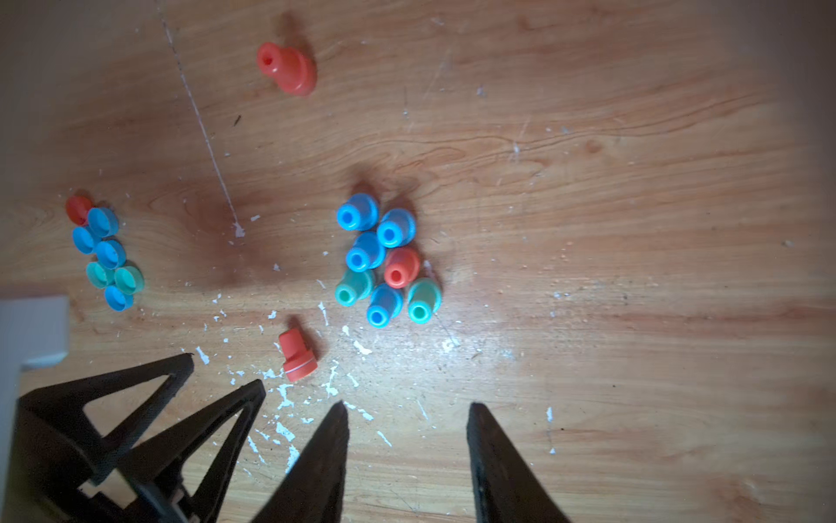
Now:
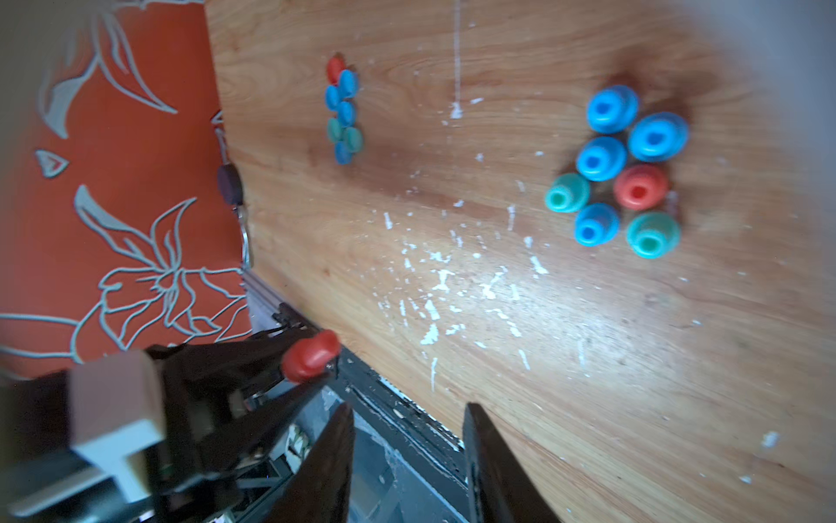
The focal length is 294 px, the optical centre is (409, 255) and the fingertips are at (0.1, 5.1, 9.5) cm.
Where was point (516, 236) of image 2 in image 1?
[334, 328]
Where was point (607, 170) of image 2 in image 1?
[371, 262]
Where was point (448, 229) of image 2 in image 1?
[271, 342]
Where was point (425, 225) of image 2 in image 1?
[246, 346]
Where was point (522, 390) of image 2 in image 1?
[394, 468]
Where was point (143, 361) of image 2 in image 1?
out of view
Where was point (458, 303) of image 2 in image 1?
[308, 413]
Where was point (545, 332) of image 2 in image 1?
[390, 405]
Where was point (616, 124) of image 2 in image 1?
[366, 224]
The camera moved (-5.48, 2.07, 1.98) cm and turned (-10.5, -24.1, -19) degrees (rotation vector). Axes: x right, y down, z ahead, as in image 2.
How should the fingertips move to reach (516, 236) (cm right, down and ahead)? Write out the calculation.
Match in image 1: (334, 328)
Lens distortion: small
Corrected for the turn = (334, 328) rotated by (10.5, 24.1, 19) degrees = (448, 265)
Disparity in x = 448 - 516 = -68 px
Pixels from centre = 448 - 409 = 39 px
Depth = (focal length * move right - pixels from centre * move ahead) / disparity = (294 * (-5.48) - 39 * 1.98) / (-68) = (-1611.12 - 77.22) / (-68) = -1688.34 / (-68) = 24.8 cm
Right of the camera = (x - centre x) * depth / focal length = (516 - 409) * 24.8 / 294 = 9.0 cm
Down from the camera = (y - centre y) * depth / focal length = (236 - 255) * 24.8 / 294 = -1.6 cm
Offset = (right, down, depth) - fingertips = (9.0, -1.6, 24.8) - (0.1, 5.1, 9.5) = (8.9, -6.7, 15.3) cm
Between the fingers? no
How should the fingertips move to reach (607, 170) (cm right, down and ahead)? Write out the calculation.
Match in image 1: (371, 262)
Lens distortion: small
Corrected for the turn = (371, 262) rotated by (10.5, 24.1, 19) degrees = (505, 215)
Disparity in x = 505 - 607 = -102 px
Pixels from centre = 505 - 409 = 96 px
Depth = (focal length * move right - pixels from centre * move ahead) / disparity = (294 * (-5.48) - 96 * 1.98) / (-102) = (-1611.12 - 190.08) / (-102) = -1801.2 / (-102) = 17.7 cm
Right of the camera ≈ 12.0 cm
Down from the camera ≈ -4.7 cm
Offset = (right, down, depth) - fingertips = (12.0, -4.7, 17.7) - (0.1, 5.1, 9.5) = (11.9, -9.8, 8.2) cm
Between the fingers? no
